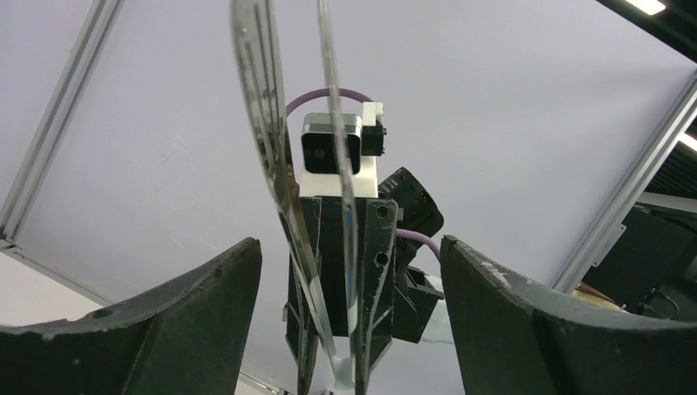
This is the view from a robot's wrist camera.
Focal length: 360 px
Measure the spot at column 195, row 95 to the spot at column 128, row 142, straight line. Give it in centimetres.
approximately 16.5 centimetres

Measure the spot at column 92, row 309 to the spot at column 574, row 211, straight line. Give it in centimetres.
approximately 91.2 centimetres

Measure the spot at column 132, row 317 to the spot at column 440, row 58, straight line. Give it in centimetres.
approximately 67.7 centimetres

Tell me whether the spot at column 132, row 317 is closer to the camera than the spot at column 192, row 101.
yes

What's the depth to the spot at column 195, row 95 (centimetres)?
approximately 68.0 centimetres

